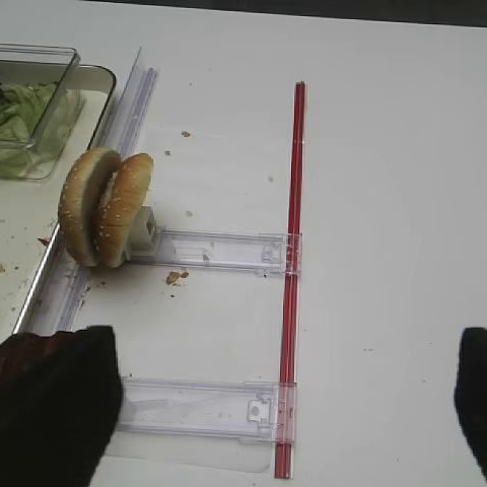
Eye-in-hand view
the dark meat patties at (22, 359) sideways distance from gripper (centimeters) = 15.1 left
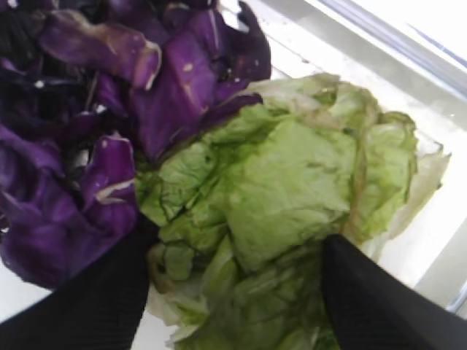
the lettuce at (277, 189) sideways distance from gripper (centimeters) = 1.2 right
